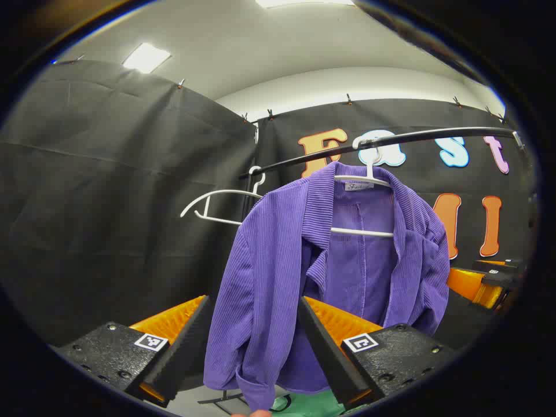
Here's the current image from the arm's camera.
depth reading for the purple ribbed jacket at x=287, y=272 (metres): 0.227
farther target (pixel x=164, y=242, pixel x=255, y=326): pixel x=164, y=242
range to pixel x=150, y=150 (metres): 0.628
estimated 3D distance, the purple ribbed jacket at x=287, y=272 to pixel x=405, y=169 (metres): 0.749
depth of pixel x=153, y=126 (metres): 0.636
